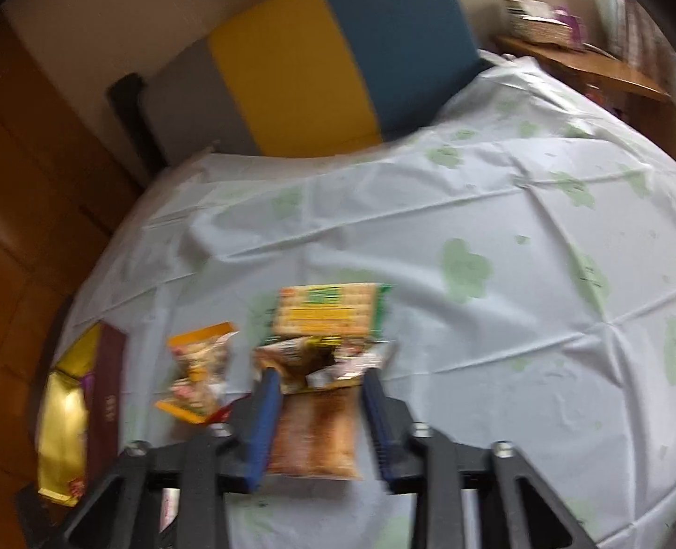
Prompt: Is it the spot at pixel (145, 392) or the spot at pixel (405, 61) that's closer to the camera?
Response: The spot at pixel (145, 392).

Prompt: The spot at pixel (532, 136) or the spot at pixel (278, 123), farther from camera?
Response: The spot at pixel (278, 123).

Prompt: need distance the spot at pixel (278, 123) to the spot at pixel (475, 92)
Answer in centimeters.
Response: 57.6 cm.

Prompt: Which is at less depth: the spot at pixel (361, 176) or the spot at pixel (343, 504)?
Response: The spot at pixel (343, 504).

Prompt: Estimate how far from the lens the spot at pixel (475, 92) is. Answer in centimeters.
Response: 56.8 cm.

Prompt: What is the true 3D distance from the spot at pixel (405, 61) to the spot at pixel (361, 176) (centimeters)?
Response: 56.3 cm.

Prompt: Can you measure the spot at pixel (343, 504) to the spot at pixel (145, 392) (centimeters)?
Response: 26.5 cm.

